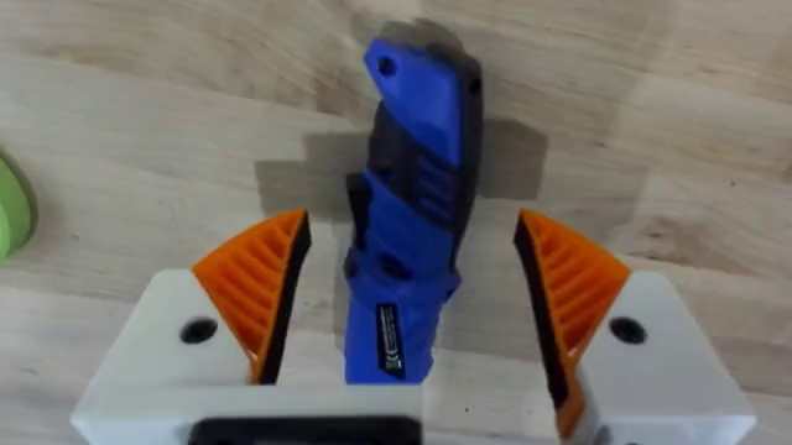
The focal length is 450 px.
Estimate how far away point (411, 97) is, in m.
0.17
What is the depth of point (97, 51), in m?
0.20
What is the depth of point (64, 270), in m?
0.26
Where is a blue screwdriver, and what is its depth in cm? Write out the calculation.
Location: (415, 186)
Opposite edges: (349, 197), (469, 213)
Span in pixels = √((469 - 349)² + (213 - 197)²) = 121 px
True span ≈ 5.4 cm
Depth = focal length × true span / span in pixels = 450 × 5.4 / 121 = 20.1 cm
